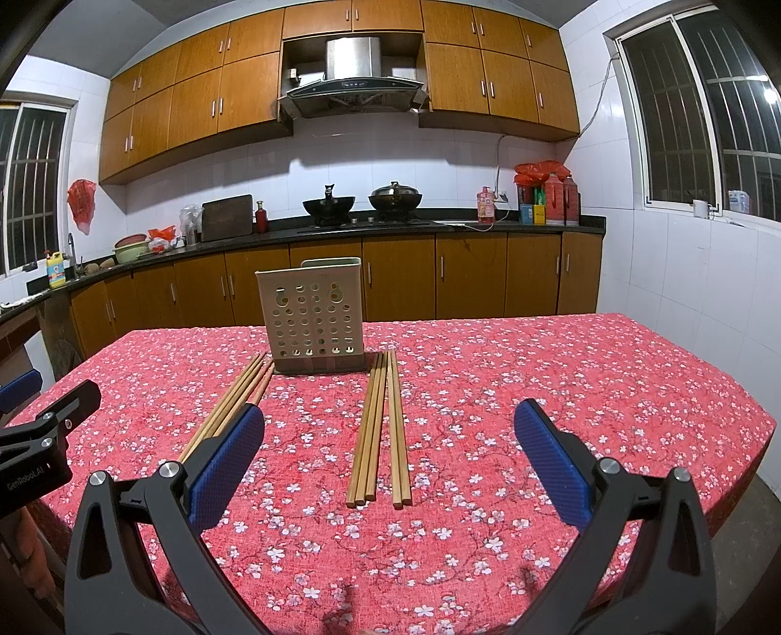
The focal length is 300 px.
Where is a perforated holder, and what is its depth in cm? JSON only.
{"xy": [313, 314], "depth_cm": 37.2}
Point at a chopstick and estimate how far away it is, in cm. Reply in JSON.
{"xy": [375, 365], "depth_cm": 40.9}
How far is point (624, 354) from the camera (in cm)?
39.4
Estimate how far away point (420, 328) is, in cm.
54.5
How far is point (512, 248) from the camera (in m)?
1.565
